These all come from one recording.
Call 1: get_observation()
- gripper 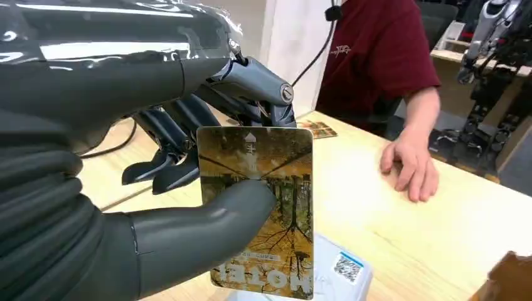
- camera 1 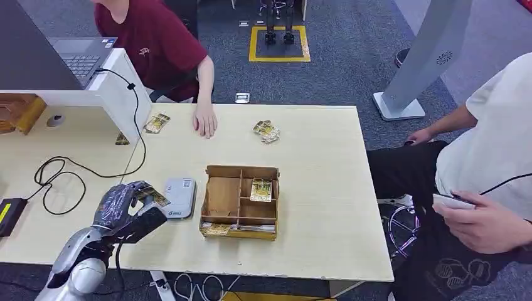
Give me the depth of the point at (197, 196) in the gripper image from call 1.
Roughly 34.1 cm from the viewpoint.
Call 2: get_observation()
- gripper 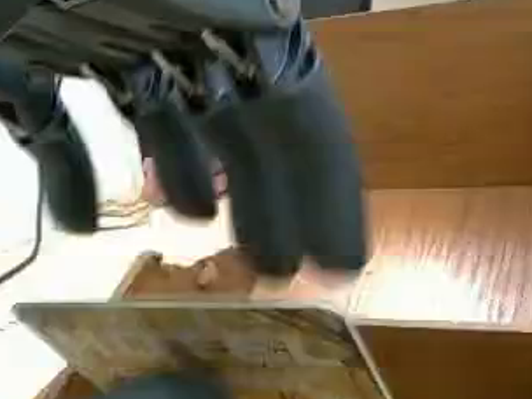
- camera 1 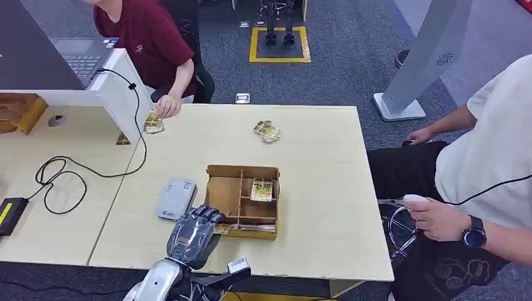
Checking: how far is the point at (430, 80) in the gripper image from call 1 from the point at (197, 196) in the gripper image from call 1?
Close to 50.7 cm.
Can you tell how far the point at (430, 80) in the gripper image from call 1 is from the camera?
54.3 cm from the camera.
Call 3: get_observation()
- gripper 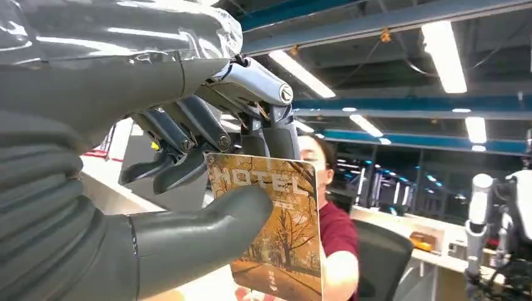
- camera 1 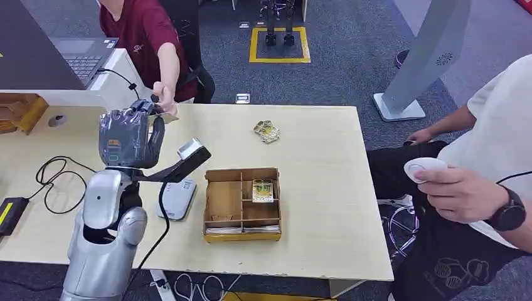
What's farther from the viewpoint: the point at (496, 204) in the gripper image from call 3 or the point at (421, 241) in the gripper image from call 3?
The point at (421, 241) in the gripper image from call 3 is further away.
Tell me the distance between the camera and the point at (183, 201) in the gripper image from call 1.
Approximately 32.7 cm.
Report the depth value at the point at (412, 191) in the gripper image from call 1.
Maybe 38.1 cm.
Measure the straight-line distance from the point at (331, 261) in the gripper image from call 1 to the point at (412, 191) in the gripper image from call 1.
They're about 20.0 cm apart.
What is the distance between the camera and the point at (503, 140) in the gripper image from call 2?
25.3 cm from the camera.
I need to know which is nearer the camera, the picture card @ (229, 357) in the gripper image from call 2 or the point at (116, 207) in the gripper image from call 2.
The picture card @ (229, 357) in the gripper image from call 2, I think.
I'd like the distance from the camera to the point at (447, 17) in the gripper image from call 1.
About 74.3 cm from the camera.
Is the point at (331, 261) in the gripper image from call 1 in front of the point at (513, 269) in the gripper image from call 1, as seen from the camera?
No
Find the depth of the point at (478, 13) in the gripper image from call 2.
Close to 24.1 cm.
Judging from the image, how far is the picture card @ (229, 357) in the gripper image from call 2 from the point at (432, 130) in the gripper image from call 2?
16.5 cm or so.
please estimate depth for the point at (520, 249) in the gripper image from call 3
135.0 cm, roughly.
